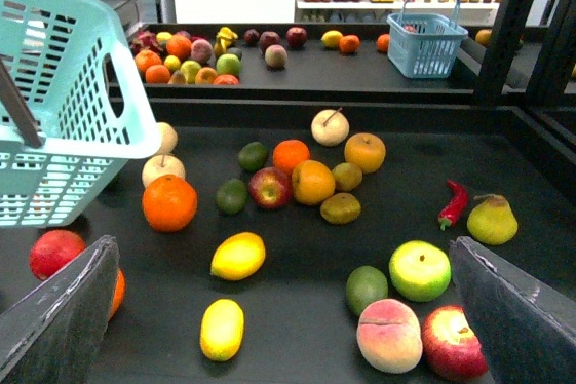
Is the longer yellow fruit at (223, 329) less than 210 mm away from the gripper tips or not?
No
